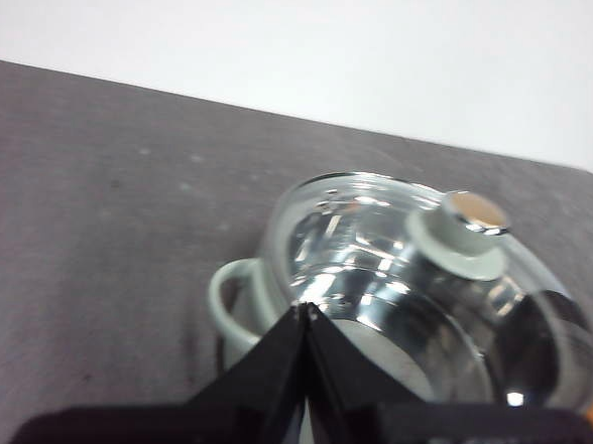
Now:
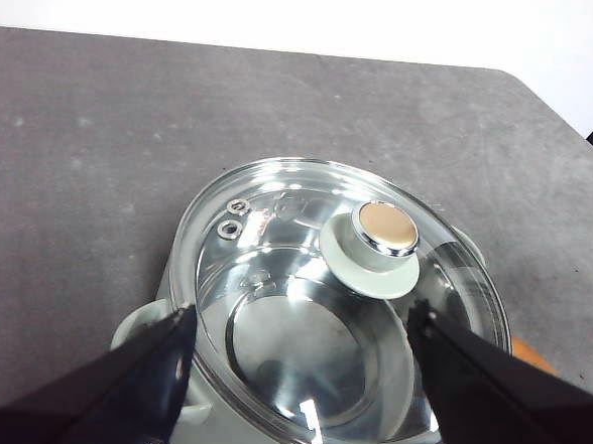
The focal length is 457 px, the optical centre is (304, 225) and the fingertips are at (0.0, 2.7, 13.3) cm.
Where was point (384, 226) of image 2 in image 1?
[476, 212]
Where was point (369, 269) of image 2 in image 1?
[459, 252]
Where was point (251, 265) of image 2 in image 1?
[335, 278]
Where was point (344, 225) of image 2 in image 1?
[435, 216]
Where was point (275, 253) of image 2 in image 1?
[356, 272]
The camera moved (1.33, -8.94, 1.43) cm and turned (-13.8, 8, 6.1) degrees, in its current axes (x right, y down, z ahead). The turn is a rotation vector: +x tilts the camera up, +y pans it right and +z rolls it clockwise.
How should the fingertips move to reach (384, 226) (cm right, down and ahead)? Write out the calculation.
Match in image 1: (476, 212)
Lens distortion: small
Without the rotation = (476, 212) rotated by (13.8, -8, -6.1) degrees = (403, 87)
Parallax in y = 87 - 226 = -139 px
Pixels from centre = 87 - 225 = -138 px
Depth = (focal length * move down - pixels from centre * move ahead) / parallax = (457 * (-8.94) - (-138) * 1.43) / (-139) = (-4085.58 - (-197.34)) / (-139) = -3888.24 / (-139) = 28.0 cm
Right of the camera = (x - centre x) * depth / focal length = (384 - 304) * 28.0 / 457 = 4.9 cm
Down from the camera = (y - centre y) * depth / focal length = (226 - 225) * 28.0 / 457 = 0.1 cm
From the fingertips = (right, down, depth) - fingertips = (4.9, 0.1, 28.0) - (0.0, 2.7, 13.3) = (4.9, -2.6, 14.7) cm
Would closing now pinch that exact spot? no
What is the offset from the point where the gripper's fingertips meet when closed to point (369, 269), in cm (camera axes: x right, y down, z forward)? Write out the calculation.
Match in image 1: (459, 252)
Lens distortion: small
Without the rotation = (459, 252) rotated by (13.8, -8, -6.1) degrees = (389, 129)
Parallax in y = 129 - 269 = -140 px
Pixels from centre = 129 - 225 = -96 px
Depth = (focal length * move down - pixels from centre * move ahead) / parallax = (457 * (-8.94) - (-96) * 1.43) / (-140) = (-4085.58 - (-137.28)) / (-140) = -3948.3 / (-140) = 28.2 cm
Right of the camera = (x - centre x) * depth / focal length = (369 - 304) * 28.2 / 457 = 4.0 cm
Down from the camera = (y - centre y) * depth / focal length = (269 - 225) * 28.2 / 457 = 2.7 cm
From the fingertips = (right, down, depth) - fingertips = (4.0, 2.7, 28.2) - (0.0, 2.7, 13.3) = (4.0, 0.0, 14.9) cm
Would closing now pinch that exact spot? no
